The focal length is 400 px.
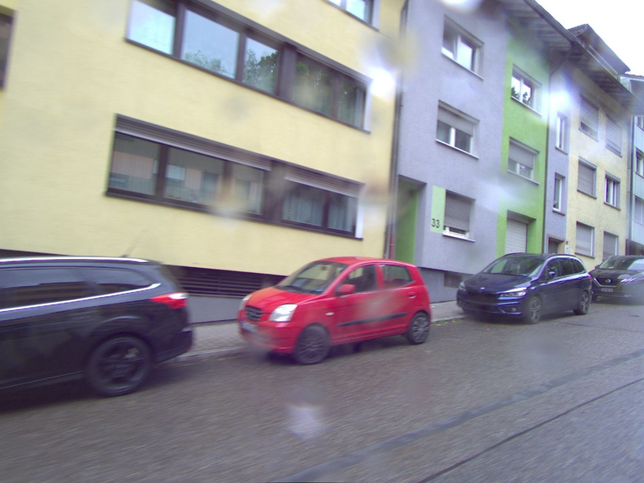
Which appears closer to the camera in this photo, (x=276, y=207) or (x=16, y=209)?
(x=16, y=209)

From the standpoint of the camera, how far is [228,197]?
886 centimetres

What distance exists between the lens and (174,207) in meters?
7.54

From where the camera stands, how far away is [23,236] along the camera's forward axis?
20.1 ft

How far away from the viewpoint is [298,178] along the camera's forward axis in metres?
9.52

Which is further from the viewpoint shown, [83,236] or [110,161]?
[110,161]

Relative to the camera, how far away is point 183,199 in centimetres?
788

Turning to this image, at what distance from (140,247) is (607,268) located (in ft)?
49.3

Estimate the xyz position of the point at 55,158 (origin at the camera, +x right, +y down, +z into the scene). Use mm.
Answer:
(-4412, -1318, 6390)

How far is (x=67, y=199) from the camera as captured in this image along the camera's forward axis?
6497mm

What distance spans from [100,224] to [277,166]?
3.95 m

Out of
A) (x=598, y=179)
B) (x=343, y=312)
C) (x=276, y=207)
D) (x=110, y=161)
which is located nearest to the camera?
(x=343, y=312)

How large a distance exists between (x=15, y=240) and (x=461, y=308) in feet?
32.5

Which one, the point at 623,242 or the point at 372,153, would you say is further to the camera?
the point at 623,242

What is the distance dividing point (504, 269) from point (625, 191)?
17.5m

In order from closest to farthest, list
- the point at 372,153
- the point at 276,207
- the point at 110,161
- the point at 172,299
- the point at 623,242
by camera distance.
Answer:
the point at 172,299 → the point at 110,161 → the point at 276,207 → the point at 372,153 → the point at 623,242

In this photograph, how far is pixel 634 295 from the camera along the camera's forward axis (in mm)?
13501

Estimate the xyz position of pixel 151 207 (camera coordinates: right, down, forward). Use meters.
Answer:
(-3.19, -0.61, 7.27)

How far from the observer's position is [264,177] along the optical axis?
29.4ft

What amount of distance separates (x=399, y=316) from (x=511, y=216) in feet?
36.3

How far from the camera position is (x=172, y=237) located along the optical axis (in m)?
7.55

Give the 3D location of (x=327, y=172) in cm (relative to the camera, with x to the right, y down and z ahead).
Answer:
(11, -169, 1006)

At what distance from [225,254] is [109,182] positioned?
252 centimetres
